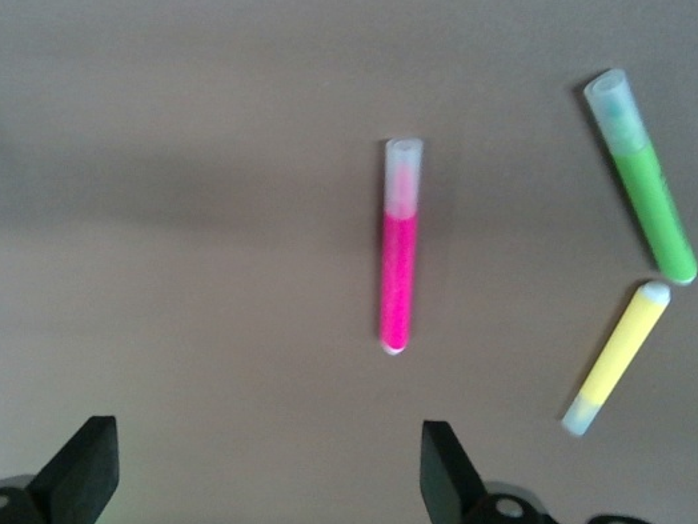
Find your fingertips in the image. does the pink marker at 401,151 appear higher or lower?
Higher
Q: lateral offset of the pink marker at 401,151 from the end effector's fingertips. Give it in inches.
2.1 inches right
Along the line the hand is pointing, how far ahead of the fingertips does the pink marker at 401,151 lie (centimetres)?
About 7.3 centimetres
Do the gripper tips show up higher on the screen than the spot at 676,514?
Yes
